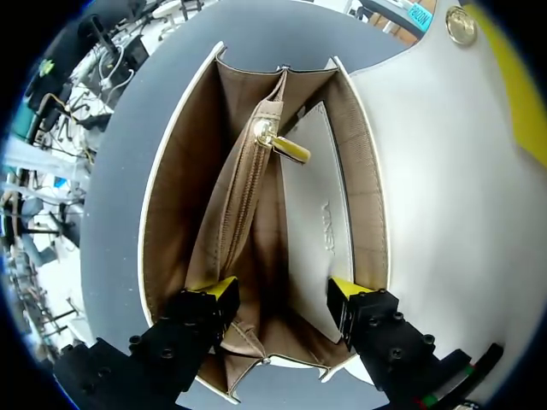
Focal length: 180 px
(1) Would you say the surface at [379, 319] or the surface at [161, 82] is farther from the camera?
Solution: surface at [161, 82]
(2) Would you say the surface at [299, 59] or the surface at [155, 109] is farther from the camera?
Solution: surface at [299, 59]
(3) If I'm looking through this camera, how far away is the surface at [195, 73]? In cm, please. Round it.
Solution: 18
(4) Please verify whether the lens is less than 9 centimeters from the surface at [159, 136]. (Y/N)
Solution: N
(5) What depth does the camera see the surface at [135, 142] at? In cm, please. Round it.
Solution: 16
